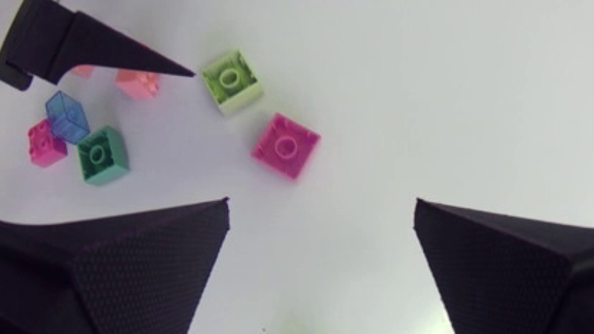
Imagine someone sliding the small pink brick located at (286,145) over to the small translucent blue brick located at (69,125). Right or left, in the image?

Left.

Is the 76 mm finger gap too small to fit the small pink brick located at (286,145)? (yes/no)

No.

